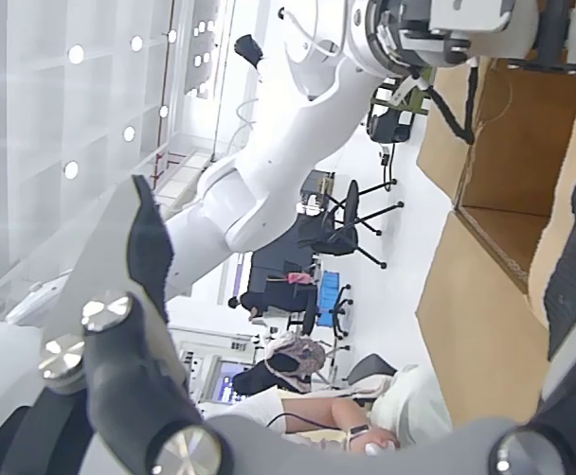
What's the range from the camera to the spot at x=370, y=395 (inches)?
45.8 in
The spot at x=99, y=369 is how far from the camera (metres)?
0.079 m
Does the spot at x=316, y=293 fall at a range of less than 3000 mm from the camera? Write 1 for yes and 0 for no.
0
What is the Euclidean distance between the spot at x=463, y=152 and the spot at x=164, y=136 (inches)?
284.2 in
